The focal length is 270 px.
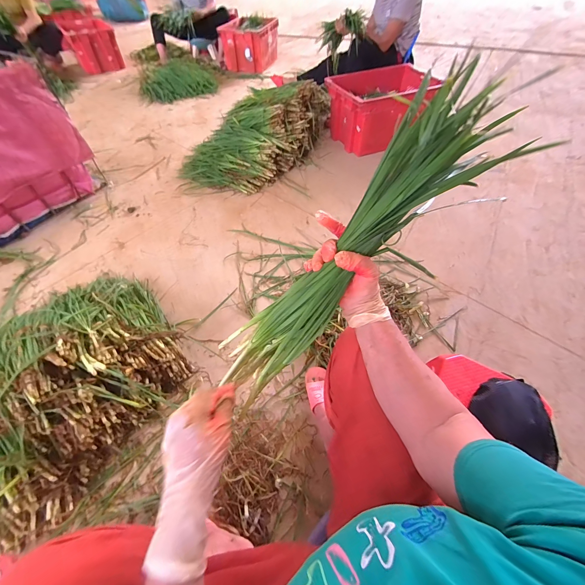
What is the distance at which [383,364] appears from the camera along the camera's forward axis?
398mm

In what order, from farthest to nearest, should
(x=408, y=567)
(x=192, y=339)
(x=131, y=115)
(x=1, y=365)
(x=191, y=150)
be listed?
1. (x=131, y=115)
2. (x=191, y=150)
3. (x=192, y=339)
4. (x=1, y=365)
5. (x=408, y=567)

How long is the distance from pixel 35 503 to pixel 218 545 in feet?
1.528

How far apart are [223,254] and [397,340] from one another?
95.5 cm

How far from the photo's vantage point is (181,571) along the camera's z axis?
0.268 m

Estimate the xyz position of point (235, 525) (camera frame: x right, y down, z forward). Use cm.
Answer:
(-13.7, 56.2, 66.4)

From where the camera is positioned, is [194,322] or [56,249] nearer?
[194,322]

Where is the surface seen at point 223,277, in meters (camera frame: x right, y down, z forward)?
(-0.287, -0.061, 1.135)

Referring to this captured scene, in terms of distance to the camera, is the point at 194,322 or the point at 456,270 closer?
the point at 194,322

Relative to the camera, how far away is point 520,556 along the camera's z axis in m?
0.186

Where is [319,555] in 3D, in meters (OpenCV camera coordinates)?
(0.026, 0.257, 0.268)

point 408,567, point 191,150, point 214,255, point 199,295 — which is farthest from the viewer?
point 191,150

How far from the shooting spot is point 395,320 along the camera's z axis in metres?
0.974

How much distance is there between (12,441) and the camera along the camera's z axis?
2.243ft

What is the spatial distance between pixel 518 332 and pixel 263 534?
41.32 inches

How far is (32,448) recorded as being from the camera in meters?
0.673

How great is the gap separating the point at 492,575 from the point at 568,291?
1362mm

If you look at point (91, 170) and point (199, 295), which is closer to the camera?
point (199, 295)

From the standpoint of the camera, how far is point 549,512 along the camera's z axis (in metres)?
0.203

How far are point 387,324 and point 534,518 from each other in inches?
9.62

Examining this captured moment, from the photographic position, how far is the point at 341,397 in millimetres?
474

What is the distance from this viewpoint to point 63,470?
68.9 cm

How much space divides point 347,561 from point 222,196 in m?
1.469
